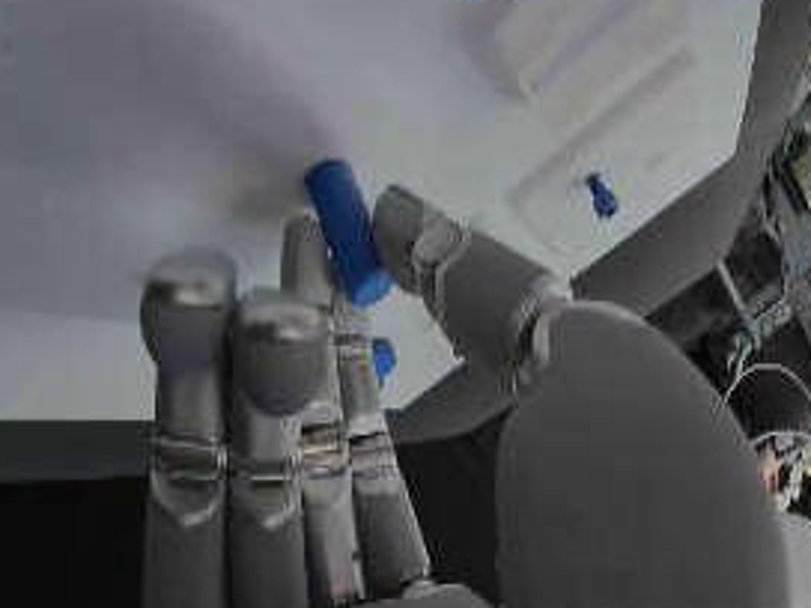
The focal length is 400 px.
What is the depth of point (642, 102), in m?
0.165
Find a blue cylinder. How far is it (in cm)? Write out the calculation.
Pixel: (335, 195)
Edges: (322, 162), (375, 301)
Size in the image = √((375 − 322)² + (301 − 162)²) = 149 px
Real size ≈ 4.1 cm
Distance from the camera = focal length × real size ÷ size in the image = 400 × 4.1 ÷ 149 = 11.0 cm
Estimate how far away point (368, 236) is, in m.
0.113
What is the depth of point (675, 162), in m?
0.233
